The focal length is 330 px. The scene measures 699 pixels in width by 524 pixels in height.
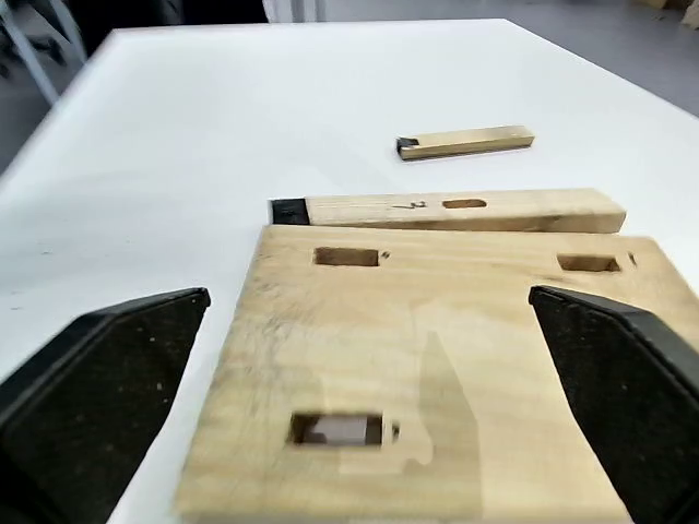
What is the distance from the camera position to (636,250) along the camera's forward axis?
18.9 centimetres

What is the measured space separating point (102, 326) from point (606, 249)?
227 mm

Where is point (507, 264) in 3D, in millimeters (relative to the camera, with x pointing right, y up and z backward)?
(77, 7, -176)

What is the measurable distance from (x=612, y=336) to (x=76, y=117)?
0.454m

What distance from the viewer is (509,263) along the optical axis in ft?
0.580

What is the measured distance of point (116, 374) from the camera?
2.55 inches

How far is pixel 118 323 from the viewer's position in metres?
0.066

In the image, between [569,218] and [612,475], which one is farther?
[569,218]

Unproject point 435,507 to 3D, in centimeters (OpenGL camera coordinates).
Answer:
(2.3, -7.2, -10.5)

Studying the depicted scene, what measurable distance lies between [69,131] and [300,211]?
0.272 meters

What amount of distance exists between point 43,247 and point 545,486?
0.293 m

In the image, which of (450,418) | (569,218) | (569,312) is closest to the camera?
(569,312)

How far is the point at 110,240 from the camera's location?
21.3 cm

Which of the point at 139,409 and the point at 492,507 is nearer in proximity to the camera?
the point at 139,409

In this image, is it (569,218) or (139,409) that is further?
(569,218)

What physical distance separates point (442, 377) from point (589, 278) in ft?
0.342

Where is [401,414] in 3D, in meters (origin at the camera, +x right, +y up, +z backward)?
(0.014, -0.050, -0.121)

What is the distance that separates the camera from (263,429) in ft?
0.381

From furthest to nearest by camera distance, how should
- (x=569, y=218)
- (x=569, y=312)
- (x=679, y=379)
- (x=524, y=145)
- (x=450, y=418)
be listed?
(x=524, y=145)
(x=569, y=218)
(x=450, y=418)
(x=569, y=312)
(x=679, y=379)

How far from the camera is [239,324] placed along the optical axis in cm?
14.5

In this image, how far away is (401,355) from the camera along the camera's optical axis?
5.37 inches

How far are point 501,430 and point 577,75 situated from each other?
543 millimetres

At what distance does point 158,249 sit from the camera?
0.685 feet
